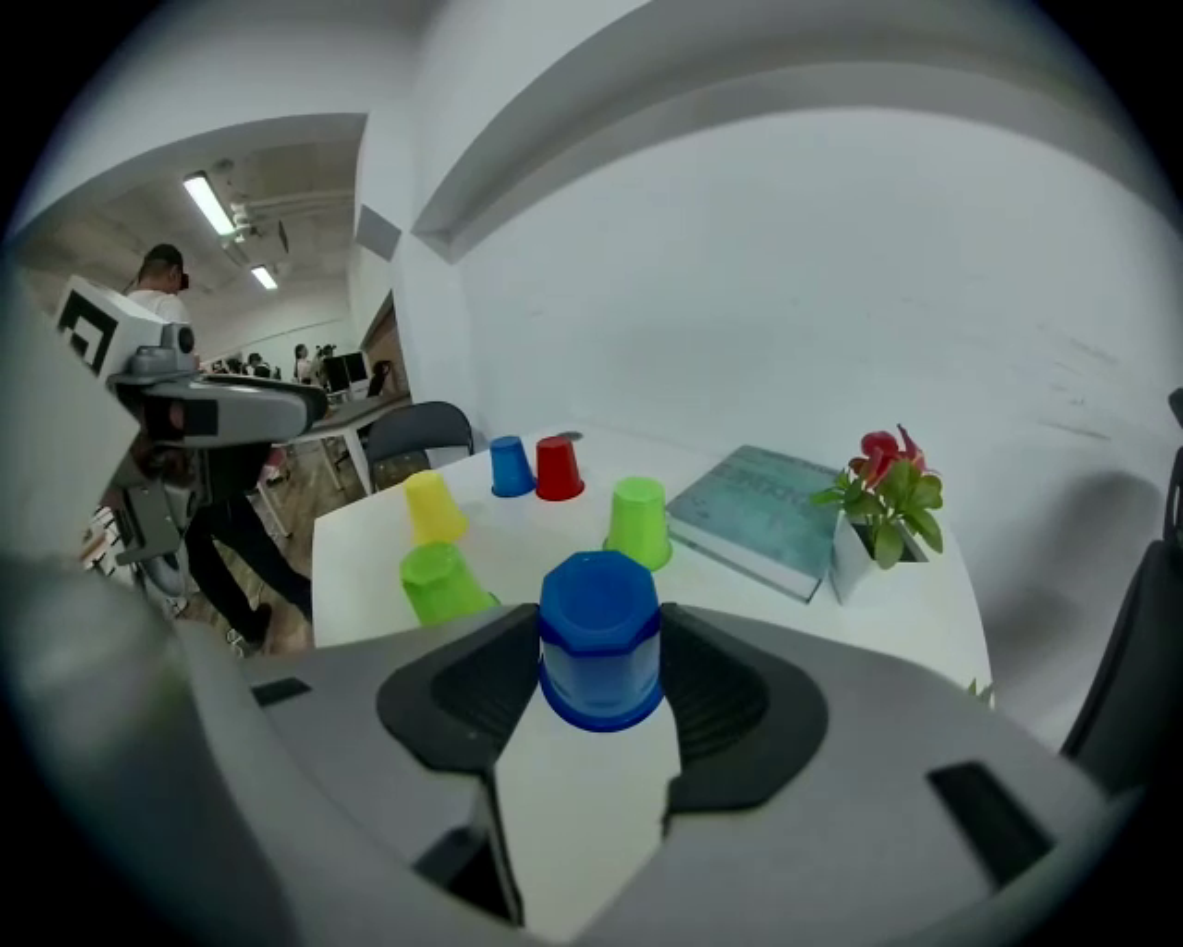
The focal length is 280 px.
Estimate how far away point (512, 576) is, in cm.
26.9
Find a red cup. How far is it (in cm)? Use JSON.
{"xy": [557, 465], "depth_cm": 37.4}
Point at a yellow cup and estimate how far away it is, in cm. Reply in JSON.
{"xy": [437, 518], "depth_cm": 30.0}
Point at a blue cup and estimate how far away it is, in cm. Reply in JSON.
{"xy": [511, 468], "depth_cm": 39.0}
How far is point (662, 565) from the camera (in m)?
0.267
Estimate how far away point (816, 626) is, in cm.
18.3
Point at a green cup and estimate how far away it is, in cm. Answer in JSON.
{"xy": [638, 531], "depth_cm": 24.8}
